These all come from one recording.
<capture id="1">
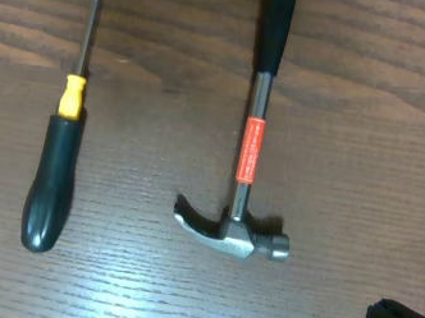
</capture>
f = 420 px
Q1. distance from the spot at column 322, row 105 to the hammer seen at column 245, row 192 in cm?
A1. Roughly 7 cm.

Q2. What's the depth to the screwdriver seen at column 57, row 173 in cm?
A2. Roughly 22 cm.

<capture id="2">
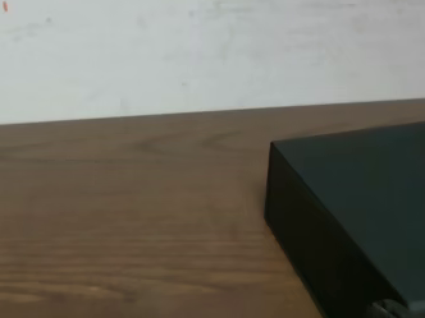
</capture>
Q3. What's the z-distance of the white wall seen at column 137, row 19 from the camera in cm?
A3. Roughly 55 cm.

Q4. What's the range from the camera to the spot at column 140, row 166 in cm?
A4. Roughly 49 cm.

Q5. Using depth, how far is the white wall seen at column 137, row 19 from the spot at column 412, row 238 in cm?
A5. Roughly 43 cm.

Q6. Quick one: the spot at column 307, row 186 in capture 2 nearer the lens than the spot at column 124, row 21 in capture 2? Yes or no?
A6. Yes.

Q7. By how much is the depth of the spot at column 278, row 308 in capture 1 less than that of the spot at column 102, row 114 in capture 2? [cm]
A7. 36 cm.

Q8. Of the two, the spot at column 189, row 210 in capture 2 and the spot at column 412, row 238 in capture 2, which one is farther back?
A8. The spot at column 189, row 210 in capture 2.

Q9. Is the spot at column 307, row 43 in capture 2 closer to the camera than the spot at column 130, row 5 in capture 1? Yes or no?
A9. No.

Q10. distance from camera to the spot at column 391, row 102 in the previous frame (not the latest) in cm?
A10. Roughly 25 cm.

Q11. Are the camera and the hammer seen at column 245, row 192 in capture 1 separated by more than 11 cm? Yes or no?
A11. Yes.

